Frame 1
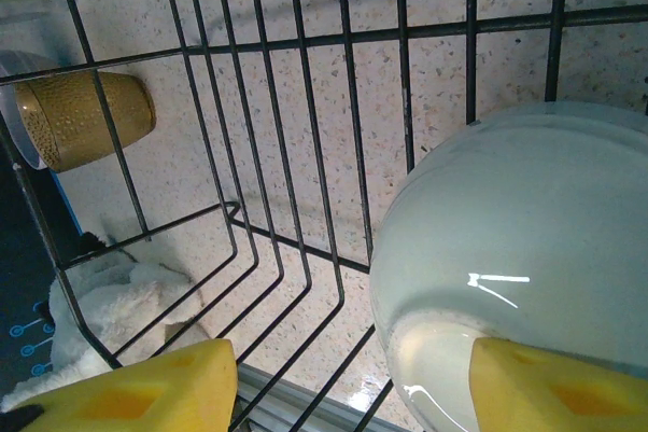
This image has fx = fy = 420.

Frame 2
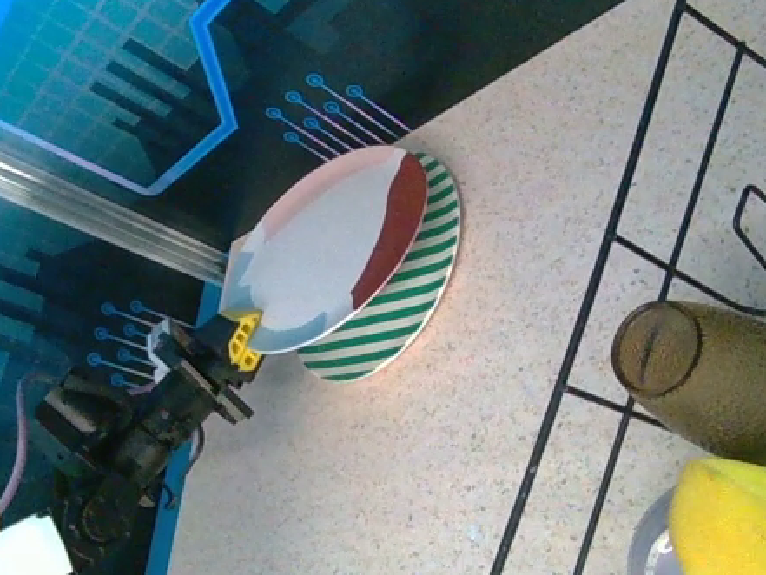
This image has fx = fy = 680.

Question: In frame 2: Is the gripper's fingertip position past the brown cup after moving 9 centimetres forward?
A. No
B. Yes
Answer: A.

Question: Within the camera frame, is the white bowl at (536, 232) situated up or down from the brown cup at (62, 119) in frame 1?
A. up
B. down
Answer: B.

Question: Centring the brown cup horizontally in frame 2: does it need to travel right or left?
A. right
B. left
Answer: B.

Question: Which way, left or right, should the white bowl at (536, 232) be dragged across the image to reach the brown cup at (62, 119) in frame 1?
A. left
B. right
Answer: A.

